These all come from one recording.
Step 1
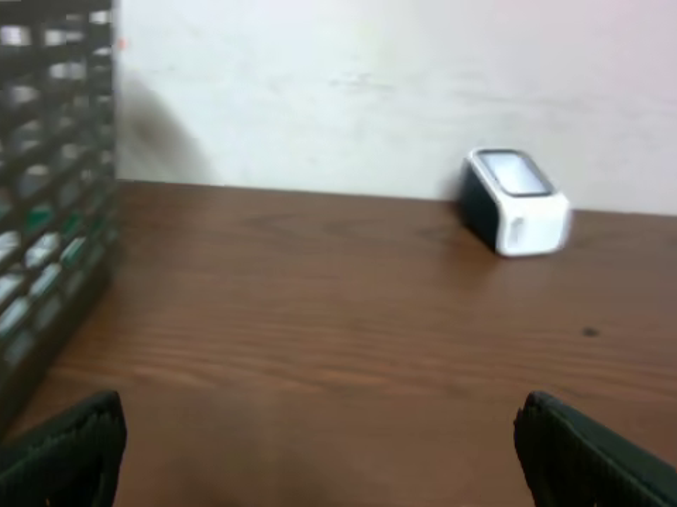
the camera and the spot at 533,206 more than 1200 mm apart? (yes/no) no
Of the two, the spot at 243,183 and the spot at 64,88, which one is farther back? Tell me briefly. The spot at 243,183 is further.
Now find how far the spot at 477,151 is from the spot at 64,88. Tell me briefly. Around 439 mm, point to point.
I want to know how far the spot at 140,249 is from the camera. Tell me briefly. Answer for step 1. Its depth is about 454 mm.
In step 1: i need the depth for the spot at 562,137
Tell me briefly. It's about 608 mm away.
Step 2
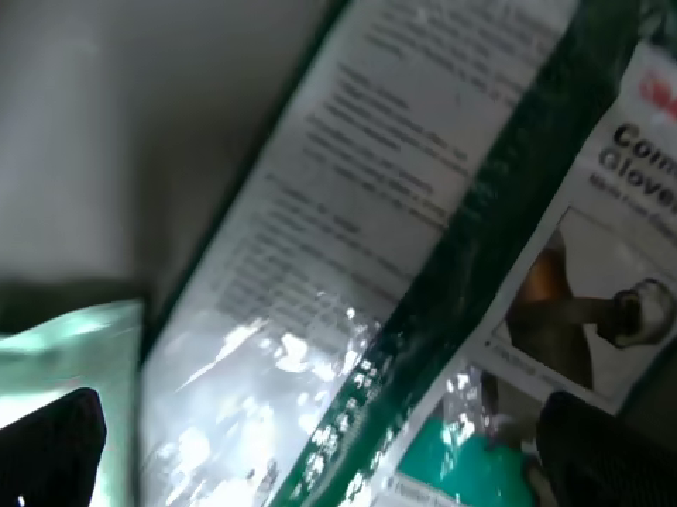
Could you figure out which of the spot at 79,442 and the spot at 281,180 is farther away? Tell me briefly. Looks like the spot at 281,180.
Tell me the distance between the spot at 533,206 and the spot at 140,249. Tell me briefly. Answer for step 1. Somewhere around 415 mm.
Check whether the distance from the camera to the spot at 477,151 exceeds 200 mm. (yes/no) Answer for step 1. yes
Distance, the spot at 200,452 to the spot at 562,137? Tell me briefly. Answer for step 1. I get 573 mm.
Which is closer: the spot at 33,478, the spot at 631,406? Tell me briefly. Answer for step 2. The spot at 33,478, I think.
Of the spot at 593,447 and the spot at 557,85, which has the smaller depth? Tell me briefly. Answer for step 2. The spot at 593,447 is closer to the camera.
